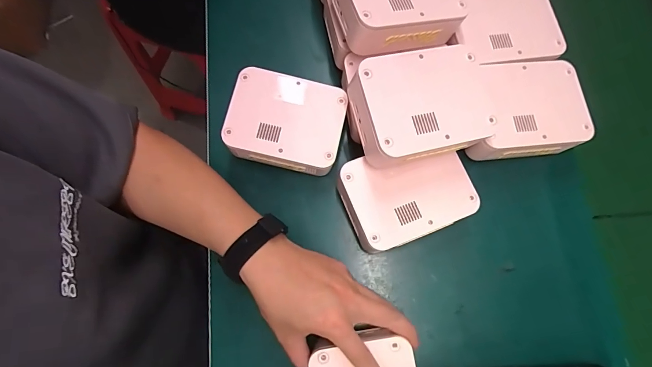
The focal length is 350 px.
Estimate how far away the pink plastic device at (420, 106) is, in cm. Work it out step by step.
Opposite edges: (356, 123), (487, 91)
Physical size ≈ 13.3 cm
Size in the image = √((487 - 356)² + (123 - 91)²) = 135 px
Depth = focal length · physical size / size in the image = 350 · 13.3 / 135 = 34.5 cm
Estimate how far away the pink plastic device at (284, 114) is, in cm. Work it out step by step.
Opposite edges: (228, 107), (341, 135)
Physical size ≈ 13.5 cm
Size in the image = √((341 - 228)² + (135 - 107)²) = 116 px
Depth = focal length · physical size / size in the image = 350 · 13.5 / 116 = 40.7 cm
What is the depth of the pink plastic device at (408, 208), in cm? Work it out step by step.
Opposite edges: (348, 215), (464, 166)
Physical size ≈ 13.8 cm
Size in the image = √((464 - 348)² + (215 - 166)²) = 126 px
Depth = focal length · physical size / size in the image = 350 · 13.8 / 126 = 38.3 cm
